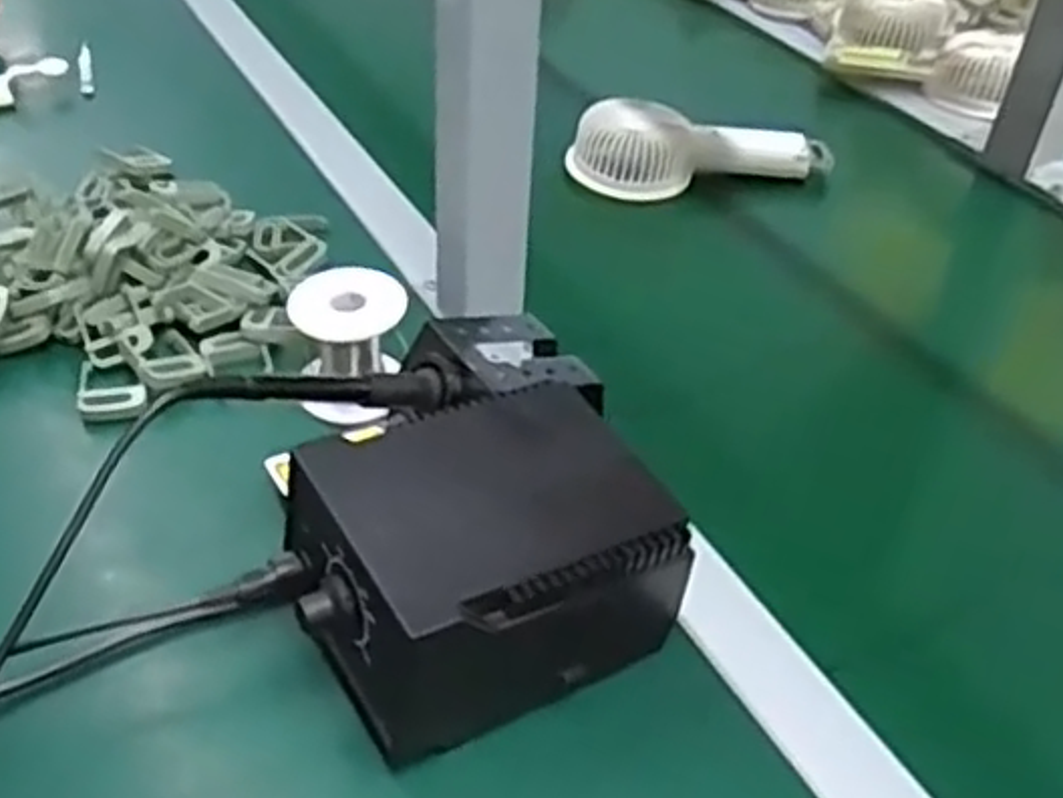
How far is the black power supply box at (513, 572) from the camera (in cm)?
49.5
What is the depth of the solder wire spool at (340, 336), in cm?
64.1
